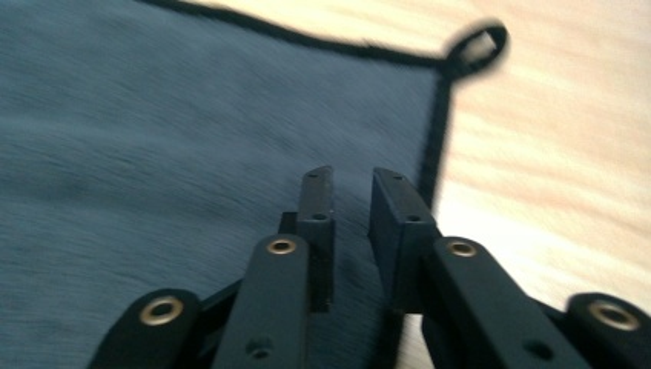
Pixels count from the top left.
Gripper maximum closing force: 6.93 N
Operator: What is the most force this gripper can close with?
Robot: The gripper's maximum closing force is 6.93 N.
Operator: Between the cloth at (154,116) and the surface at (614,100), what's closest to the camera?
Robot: cloth at (154,116)
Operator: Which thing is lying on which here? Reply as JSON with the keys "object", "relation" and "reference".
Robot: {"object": "blue-grey cloth", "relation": "on", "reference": "light wood-grain surface"}
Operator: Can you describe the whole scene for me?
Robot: A blue-grey cloth with a dark border and a small corner loop lies on a light wood-grain surface. In the foreground, a black two-fingered gripper with brass-coloured rings at its joints reaches toward the cloth.
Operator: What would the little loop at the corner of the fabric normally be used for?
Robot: Hanging it up
